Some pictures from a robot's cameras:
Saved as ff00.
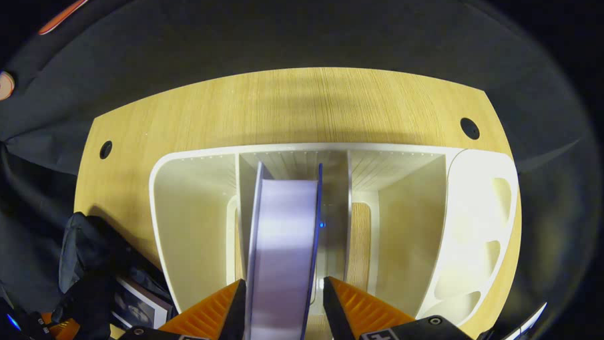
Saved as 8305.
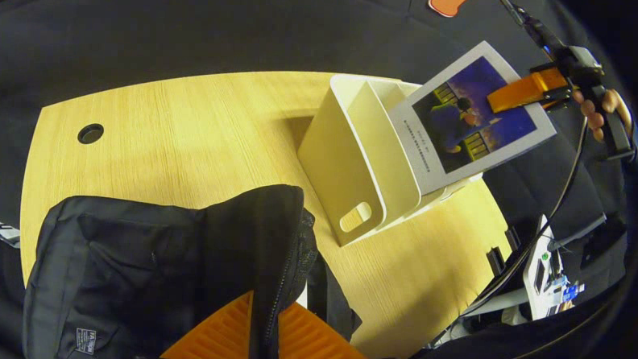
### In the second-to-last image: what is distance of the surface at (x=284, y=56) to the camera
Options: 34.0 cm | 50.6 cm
34.0 cm

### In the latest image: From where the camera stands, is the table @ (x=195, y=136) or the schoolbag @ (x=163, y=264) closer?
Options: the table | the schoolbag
the schoolbag

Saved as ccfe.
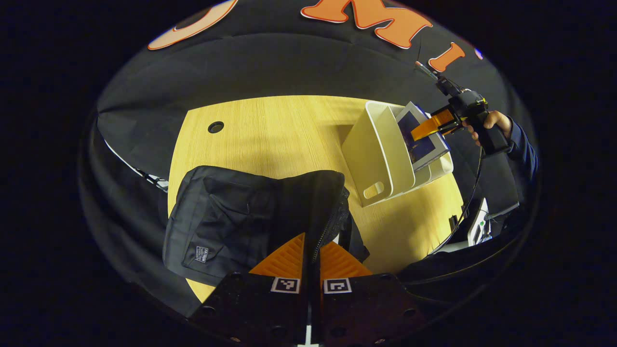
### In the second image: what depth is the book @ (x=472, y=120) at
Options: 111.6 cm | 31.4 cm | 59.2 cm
31.4 cm

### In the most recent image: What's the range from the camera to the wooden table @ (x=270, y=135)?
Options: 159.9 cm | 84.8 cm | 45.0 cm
45.0 cm

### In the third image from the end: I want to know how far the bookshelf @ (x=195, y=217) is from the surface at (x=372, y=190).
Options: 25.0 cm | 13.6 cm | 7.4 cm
25.0 cm

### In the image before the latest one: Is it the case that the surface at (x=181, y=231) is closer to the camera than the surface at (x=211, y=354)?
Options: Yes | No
No

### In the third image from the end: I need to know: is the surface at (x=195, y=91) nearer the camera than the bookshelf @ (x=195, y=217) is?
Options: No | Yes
No

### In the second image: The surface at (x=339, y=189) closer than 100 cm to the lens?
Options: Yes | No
Yes

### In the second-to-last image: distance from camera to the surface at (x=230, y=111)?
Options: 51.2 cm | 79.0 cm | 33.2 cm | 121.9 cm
51.2 cm

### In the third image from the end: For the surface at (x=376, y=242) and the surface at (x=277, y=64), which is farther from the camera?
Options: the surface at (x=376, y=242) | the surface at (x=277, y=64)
the surface at (x=277, y=64)

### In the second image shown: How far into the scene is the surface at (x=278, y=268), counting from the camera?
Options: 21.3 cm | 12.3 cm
12.3 cm

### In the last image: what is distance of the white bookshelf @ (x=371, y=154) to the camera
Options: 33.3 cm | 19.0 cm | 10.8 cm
33.3 cm

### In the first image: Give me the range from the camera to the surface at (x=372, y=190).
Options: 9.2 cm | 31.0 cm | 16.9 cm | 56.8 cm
31.0 cm

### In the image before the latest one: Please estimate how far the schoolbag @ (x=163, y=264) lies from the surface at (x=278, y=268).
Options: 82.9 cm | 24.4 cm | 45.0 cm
24.4 cm

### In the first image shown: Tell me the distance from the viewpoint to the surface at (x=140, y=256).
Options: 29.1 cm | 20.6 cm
29.1 cm

